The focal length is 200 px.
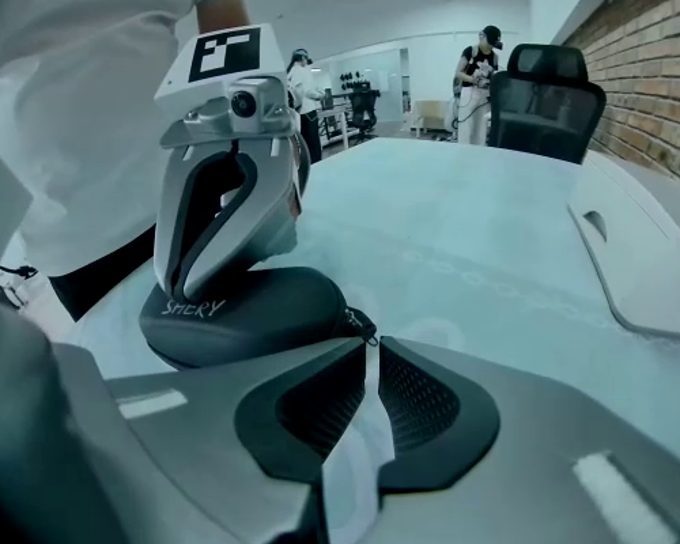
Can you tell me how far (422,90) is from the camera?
276.4cm

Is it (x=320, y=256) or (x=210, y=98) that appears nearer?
(x=210, y=98)

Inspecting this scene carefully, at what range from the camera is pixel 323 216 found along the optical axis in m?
0.278

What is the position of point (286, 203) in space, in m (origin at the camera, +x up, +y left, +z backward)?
(0.040, 0.032, -0.117)

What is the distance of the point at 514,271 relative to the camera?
0.464ft

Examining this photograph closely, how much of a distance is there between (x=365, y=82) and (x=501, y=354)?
5.042 metres

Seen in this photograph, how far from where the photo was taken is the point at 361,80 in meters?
3.376

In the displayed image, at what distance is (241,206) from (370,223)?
6.42 inches

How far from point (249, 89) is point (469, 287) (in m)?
0.213

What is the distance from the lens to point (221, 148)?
0.119m

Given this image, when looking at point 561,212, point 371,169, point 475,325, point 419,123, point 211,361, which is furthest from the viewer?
point 419,123

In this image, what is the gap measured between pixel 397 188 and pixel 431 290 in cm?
20.2

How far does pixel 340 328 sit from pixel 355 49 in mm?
5600

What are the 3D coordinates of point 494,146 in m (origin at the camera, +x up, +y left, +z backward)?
(0.576, -0.712, -0.680)

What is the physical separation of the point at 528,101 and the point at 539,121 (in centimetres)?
10.4

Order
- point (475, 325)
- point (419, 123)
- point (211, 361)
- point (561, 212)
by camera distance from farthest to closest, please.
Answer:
point (419, 123) > point (561, 212) > point (475, 325) > point (211, 361)

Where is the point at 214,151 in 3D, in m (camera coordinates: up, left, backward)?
(0.078, 0.089, -0.118)

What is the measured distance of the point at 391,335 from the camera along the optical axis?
0.455 ft

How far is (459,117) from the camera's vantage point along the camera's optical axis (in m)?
1.658

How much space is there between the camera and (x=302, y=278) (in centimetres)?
12.4

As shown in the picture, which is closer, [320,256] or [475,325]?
[475,325]

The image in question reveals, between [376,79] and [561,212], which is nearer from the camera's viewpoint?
[561,212]

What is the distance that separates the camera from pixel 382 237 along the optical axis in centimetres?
21.7
